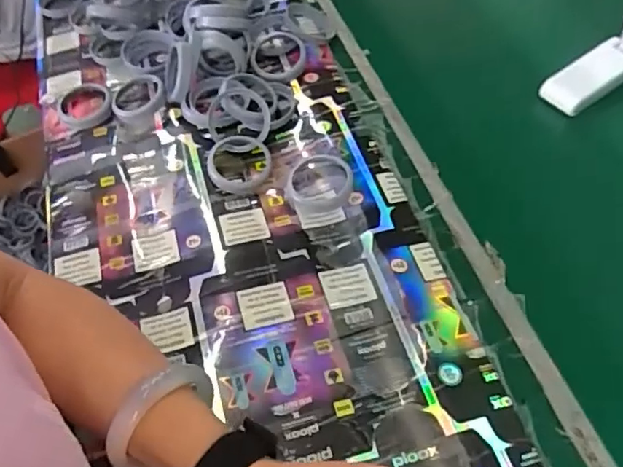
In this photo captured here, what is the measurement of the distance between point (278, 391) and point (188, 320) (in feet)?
0.298

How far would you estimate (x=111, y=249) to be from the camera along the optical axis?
0.479 m

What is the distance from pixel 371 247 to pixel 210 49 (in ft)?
0.879

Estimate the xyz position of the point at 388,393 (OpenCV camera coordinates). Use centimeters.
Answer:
(5.5, 11.4, 40.7)

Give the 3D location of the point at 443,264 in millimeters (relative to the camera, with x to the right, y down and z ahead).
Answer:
(104, 24, 459)

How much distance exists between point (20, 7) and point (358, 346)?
3.182 feet

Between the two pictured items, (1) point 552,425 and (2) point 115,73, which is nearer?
(1) point 552,425

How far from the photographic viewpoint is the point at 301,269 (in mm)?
462

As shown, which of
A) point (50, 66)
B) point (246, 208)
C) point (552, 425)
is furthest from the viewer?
point (50, 66)

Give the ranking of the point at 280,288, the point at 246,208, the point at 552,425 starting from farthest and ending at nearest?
the point at 246,208 → the point at 280,288 → the point at 552,425

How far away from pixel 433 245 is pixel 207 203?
0.199 meters

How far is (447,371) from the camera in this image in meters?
0.406

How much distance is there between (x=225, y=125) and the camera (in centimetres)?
55.8

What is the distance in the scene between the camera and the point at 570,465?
1.231 ft

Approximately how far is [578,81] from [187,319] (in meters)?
0.442

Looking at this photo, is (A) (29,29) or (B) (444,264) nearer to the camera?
(B) (444,264)

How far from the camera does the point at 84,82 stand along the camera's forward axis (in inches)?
24.16

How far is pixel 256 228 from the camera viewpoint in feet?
1.592

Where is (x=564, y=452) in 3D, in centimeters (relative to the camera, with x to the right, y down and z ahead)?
(16.3, 14.2, 38.0)

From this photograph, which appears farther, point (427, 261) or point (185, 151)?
point (185, 151)

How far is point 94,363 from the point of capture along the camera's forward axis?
31.6cm

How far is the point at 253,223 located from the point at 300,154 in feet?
0.290

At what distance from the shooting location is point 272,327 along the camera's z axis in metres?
0.430
